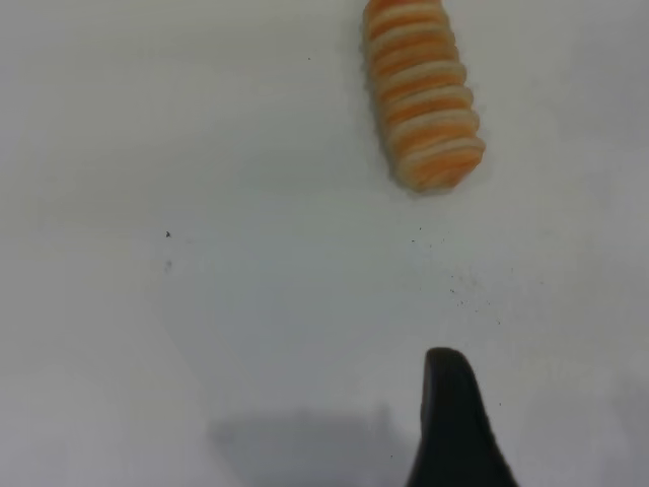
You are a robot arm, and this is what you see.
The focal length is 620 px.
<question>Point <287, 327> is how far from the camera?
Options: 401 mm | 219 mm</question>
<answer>401 mm</answer>
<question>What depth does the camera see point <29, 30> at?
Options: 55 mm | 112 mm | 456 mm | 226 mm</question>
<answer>456 mm</answer>
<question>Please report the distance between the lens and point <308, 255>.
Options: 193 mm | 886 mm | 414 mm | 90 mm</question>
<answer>414 mm</answer>
